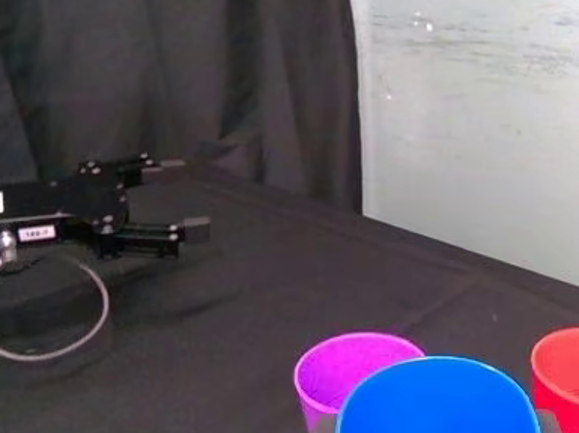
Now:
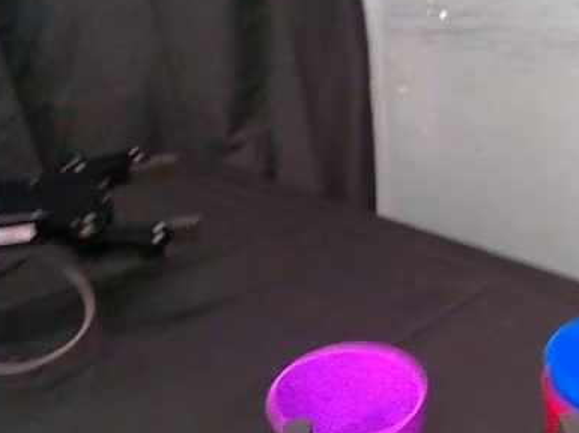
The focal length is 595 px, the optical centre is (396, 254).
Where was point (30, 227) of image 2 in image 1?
[52, 226]
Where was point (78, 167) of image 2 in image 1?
[95, 170]
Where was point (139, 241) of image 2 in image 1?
[155, 239]
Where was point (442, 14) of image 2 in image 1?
[428, 26]
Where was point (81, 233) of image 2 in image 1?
[103, 232]
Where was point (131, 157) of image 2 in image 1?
[144, 160]
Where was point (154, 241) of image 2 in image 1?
[170, 239]
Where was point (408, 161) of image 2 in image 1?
[393, 166]
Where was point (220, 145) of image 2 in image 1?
[211, 148]
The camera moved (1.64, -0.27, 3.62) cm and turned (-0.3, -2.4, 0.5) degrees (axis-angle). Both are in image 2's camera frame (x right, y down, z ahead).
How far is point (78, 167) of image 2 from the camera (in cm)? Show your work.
Same point in image 1: (95, 170)
Lens distortion: small
Without the rotation = (95, 170) rotated by (0.3, 2.4, -0.5) degrees = (125, 171)
Disparity in x = 125 - 78 = 47 px
Pixels from centre = 125 - 396 = -271 px
Depth = (focal length × move right - pixels from centre × move ahead) / disparity = (595 × 1.64 - (-271) × 3.62) / 47 = (975.8 - (-981.02)) / 47 = 1956.82 / 47 = 41.6 cm
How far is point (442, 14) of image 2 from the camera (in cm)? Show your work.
Same point in image 1: (428, 26)
Lens distortion: small
Without the rotation = (428, 26) rotated by (0.3, 2.4, -0.5) degrees = (451, 21)
Disparity in x = 451 - 442 = 9 px, too small to triangulate
Estimated depth ≈ 83.8 cm
